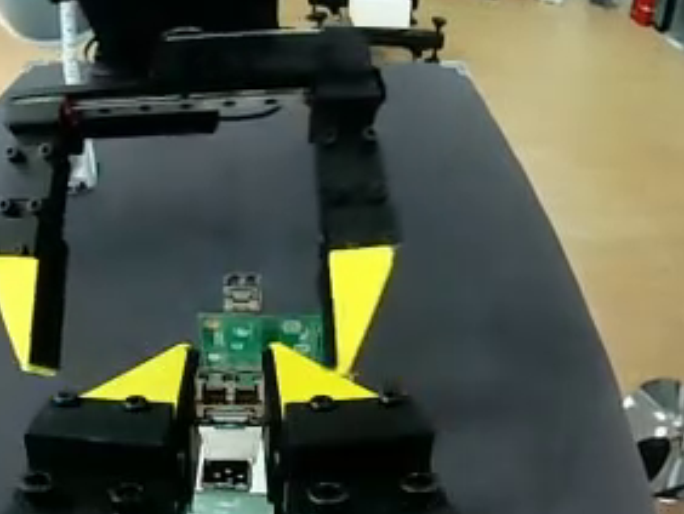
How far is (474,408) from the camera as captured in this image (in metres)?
0.341

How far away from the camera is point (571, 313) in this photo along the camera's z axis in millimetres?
404

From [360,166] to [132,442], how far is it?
0.109 m

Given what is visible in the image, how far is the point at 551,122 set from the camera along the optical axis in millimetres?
2154

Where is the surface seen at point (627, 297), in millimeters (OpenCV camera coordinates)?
(917, 164, 1462)

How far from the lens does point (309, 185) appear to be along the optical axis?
0.497m

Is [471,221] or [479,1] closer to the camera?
[471,221]

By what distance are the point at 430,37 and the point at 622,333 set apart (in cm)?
159.0

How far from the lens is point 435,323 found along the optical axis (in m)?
0.393

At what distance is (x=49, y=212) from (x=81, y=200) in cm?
35.1

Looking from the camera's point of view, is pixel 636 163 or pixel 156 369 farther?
pixel 636 163

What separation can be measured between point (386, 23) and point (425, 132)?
200.0 cm

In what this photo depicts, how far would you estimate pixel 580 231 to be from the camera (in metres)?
1.662

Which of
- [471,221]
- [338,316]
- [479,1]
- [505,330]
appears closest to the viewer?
[338,316]

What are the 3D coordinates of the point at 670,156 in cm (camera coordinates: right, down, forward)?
(158.9, -38.4, 204.6)

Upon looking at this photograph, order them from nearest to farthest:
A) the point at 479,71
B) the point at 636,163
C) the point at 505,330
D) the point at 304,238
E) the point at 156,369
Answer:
1. the point at 156,369
2. the point at 505,330
3. the point at 304,238
4. the point at 636,163
5. the point at 479,71

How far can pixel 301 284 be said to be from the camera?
0.411m

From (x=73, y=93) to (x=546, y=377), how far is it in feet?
1.168

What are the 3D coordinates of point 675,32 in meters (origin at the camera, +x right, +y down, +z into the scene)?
(2.917, -1.661, 3.345)

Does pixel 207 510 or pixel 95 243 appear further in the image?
pixel 95 243

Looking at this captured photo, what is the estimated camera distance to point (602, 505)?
0.286 metres

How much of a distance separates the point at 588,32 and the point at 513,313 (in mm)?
3509

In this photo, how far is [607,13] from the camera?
3506 mm
